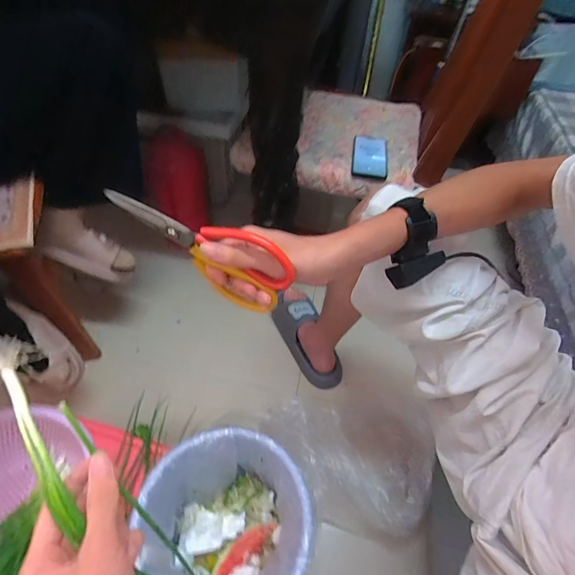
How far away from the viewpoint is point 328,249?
0.362 metres

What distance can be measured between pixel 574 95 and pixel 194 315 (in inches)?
56.46

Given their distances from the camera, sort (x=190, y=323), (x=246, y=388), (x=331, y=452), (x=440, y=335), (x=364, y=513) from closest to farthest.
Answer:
(x=440, y=335)
(x=364, y=513)
(x=331, y=452)
(x=246, y=388)
(x=190, y=323)

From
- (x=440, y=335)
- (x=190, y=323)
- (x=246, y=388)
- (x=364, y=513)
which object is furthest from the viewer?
(x=190, y=323)

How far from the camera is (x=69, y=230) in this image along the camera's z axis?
77.6cm

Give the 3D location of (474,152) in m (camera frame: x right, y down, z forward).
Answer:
(0.737, -0.532, 1.394)

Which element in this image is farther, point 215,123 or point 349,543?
point 215,123

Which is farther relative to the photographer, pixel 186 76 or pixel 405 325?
pixel 186 76

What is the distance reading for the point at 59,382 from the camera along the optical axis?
710 millimetres

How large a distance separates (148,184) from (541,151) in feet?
4.049

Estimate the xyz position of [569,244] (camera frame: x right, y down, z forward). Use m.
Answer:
(0.273, -0.042, 0.342)

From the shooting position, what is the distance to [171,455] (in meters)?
0.557

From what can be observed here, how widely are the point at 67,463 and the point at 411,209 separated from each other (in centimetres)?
70.1

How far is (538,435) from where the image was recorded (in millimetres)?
438

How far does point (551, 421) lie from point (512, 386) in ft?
0.198

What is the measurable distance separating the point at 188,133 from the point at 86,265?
599 millimetres

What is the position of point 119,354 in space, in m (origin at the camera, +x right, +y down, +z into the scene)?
(-0.454, 0.180, 0.954)

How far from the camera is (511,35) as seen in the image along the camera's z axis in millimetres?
582

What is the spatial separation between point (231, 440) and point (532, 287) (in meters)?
0.949

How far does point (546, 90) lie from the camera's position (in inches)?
47.05

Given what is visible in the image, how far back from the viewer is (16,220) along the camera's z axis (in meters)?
0.612

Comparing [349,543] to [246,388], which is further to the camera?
[246,388]

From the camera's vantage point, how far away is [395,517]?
0.634 meters
